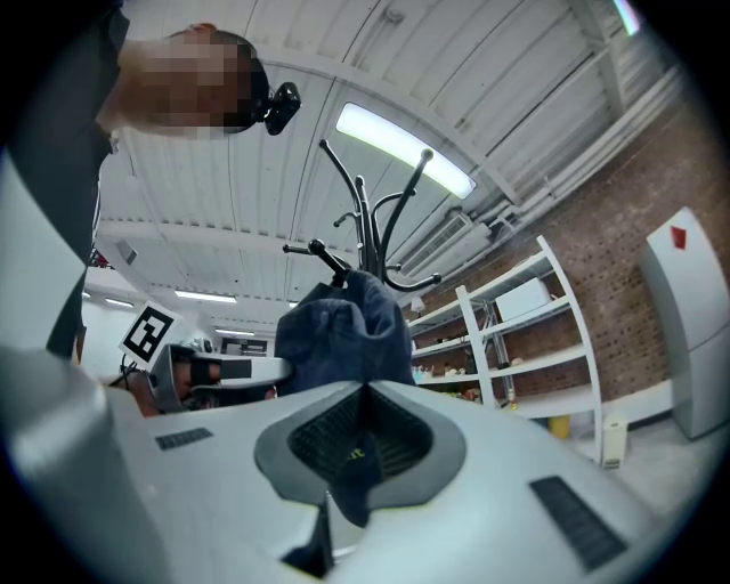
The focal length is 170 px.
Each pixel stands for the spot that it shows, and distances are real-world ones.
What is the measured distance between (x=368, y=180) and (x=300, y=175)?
651mm

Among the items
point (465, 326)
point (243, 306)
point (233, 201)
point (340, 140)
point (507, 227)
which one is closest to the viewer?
point (340, 140)

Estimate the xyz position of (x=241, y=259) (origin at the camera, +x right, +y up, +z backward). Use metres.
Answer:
(-1.857, 0.522, -2.273)

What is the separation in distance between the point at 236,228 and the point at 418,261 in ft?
8.027

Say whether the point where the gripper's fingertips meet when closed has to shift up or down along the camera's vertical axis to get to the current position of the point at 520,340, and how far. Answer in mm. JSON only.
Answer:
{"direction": "down", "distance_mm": 469}

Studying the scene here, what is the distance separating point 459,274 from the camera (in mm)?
2446

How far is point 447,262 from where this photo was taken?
2.325 m

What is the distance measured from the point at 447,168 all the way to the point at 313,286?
2838 millimetres

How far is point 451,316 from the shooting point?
225.0 centimetres

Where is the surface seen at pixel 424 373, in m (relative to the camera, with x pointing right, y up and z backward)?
(0.848, -1.115, -2.227)

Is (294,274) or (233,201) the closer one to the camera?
(233,201)

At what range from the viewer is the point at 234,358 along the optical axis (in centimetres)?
14.5

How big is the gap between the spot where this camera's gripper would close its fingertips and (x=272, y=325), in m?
5.387

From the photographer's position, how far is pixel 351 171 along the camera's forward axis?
1.407 m

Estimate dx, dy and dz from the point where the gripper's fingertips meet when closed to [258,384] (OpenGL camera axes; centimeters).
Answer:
(-10.0, -3.9, -4.1)

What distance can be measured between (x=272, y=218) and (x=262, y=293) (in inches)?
79.62

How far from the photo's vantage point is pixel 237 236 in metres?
1.815

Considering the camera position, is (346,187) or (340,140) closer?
(340,140)

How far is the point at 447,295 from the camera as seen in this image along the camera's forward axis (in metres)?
2.590

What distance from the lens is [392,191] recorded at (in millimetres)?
1629

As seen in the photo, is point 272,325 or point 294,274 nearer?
point 294,274

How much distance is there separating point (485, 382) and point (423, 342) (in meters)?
1.550

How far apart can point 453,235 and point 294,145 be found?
1890 mm

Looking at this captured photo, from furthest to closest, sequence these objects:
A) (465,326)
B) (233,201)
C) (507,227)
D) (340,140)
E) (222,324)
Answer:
(222,324) > (465,326) > (507,227) > (233,201) > (340,140)

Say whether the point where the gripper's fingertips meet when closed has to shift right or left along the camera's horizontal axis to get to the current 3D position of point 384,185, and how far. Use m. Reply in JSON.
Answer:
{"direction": "right", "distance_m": 0.215}

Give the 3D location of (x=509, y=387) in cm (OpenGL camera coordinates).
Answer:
(161.9, -104.3, -145.8)

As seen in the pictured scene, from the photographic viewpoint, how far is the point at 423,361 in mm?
2734
